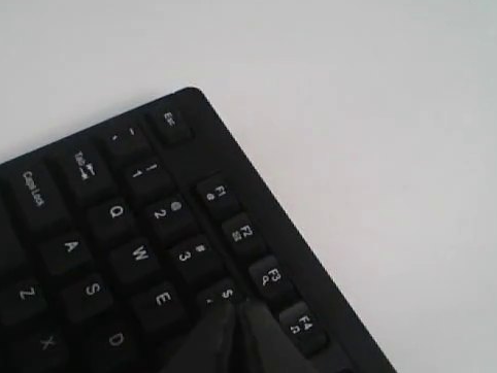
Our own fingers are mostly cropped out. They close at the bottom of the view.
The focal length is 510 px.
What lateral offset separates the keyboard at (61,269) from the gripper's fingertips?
5.8 cm left

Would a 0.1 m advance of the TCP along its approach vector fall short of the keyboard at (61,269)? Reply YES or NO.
NO

